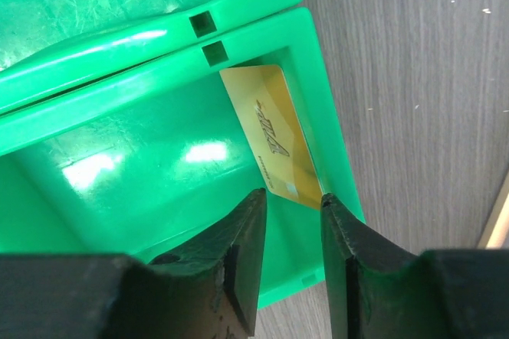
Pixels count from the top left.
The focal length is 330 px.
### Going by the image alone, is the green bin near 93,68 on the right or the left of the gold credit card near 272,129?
left

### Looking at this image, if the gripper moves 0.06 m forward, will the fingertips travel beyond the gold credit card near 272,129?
yes

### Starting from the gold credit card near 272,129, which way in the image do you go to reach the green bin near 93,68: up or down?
up

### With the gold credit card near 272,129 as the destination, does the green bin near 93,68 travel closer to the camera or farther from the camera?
farther

